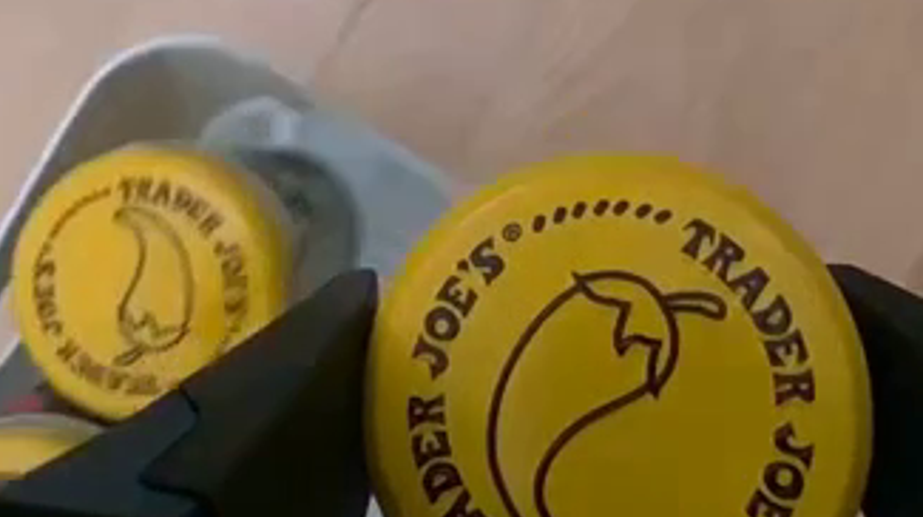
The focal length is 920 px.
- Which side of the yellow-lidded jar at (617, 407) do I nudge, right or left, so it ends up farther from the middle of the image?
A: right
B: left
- B
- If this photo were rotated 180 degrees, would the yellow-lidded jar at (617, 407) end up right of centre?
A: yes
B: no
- B
